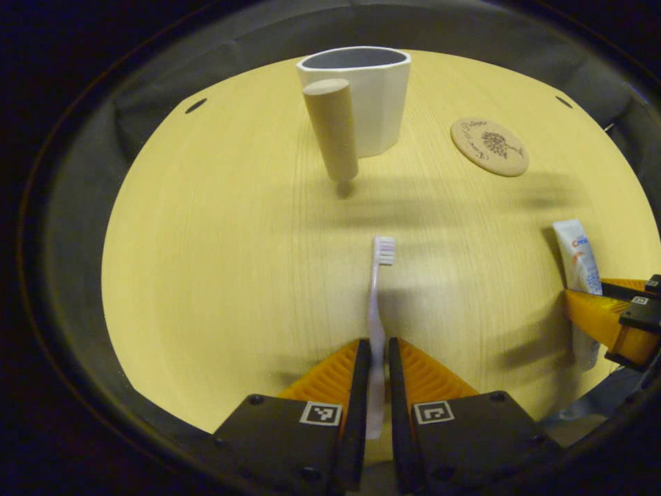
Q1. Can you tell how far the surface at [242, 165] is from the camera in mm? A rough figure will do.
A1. 206mm.

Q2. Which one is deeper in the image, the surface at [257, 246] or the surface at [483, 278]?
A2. The surface at [257, 246].

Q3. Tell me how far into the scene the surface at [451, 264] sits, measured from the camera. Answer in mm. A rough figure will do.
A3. 143mm.

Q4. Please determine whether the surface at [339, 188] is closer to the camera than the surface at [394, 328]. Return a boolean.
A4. False

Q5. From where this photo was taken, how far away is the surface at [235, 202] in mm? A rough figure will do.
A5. 189mm.

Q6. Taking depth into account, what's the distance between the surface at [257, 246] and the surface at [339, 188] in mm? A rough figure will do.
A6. 85mm.

